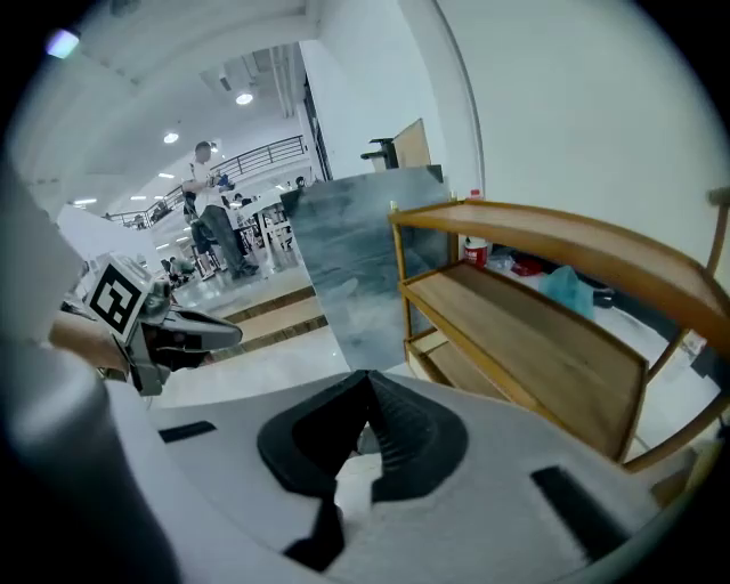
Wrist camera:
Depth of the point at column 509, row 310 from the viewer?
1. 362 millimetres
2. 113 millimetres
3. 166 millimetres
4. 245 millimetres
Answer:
1
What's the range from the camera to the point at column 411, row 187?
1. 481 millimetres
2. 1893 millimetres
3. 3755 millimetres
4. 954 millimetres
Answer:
1
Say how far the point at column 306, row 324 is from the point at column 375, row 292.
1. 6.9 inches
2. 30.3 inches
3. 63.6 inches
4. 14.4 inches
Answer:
2
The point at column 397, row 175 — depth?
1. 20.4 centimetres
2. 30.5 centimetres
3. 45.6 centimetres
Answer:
3
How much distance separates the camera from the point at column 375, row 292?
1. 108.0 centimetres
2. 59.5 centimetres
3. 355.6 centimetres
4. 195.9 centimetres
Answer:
2
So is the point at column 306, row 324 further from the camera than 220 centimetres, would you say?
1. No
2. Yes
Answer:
1
